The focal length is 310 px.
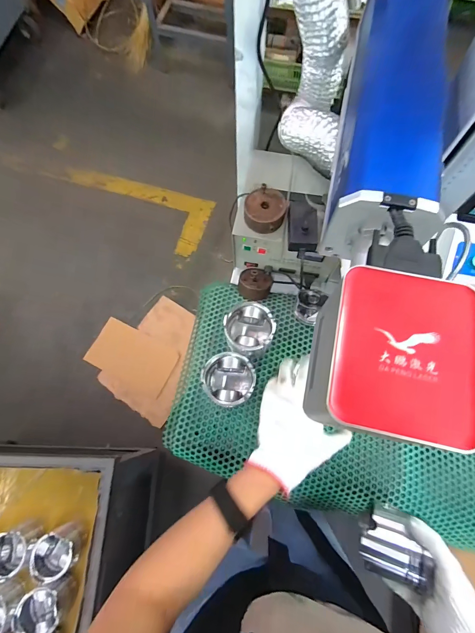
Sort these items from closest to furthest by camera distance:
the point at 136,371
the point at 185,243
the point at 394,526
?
the point at 394,526, the point at 136,371, the point at 185,243

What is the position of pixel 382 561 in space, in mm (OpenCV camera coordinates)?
(205, 347, 433)

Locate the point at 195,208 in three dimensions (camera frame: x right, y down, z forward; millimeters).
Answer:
(-233, -594, 1687)

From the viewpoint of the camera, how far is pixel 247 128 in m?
0.571

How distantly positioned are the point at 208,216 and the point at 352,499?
1437 millimetres

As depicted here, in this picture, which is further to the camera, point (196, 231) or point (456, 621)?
point (196, 231)

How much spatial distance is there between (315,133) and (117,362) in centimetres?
123.1

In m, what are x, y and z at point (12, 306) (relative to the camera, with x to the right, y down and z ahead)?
(-1.135, -0.052, 1.543)

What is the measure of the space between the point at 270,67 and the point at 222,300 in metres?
1.472

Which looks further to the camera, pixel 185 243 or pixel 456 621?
pixel 185 243

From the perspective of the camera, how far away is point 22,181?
5.829 ft

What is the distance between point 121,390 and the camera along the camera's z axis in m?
1.362

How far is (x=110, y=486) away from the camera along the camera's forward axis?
639mm

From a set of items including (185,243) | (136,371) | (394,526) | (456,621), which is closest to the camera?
(456,621)

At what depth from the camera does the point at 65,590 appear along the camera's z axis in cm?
72.3

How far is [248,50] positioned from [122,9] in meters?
2.379

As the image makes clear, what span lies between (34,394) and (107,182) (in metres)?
1.219

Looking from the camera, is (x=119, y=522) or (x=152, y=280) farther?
(x=152, y=280)

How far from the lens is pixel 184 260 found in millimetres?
1551

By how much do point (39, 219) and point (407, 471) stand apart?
85.69 inches

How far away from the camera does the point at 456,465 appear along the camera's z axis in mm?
564

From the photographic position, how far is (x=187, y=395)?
1.971 feet

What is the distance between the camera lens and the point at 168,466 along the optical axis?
4.032ft
